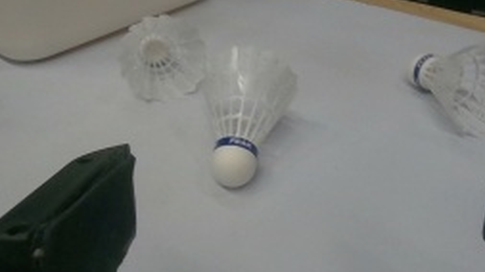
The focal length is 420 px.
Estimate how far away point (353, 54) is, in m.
0.38
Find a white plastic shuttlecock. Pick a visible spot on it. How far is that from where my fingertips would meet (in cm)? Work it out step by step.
Where the fingertips would meet: pixel (300, 169), depth ≈ 11.2 cm
White plastic shuttlecock: pixel (250, 83), depth ≈ 24.8 cm
Ahead = object depth - fingertip depth = 24.8 - 11.2 = 13.6 cm
Right of the fingertips ≈ -1.9 cm
Down from the fingertips ≈ -4.3 cm
Total distance = sqrt(ahead^2 + right^2 + down^2) = sqrt(13.6^2 + (-1.9)^2 + (-4.3)^2) = 14.4 cm
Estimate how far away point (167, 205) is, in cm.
23.4
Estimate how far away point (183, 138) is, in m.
0.28
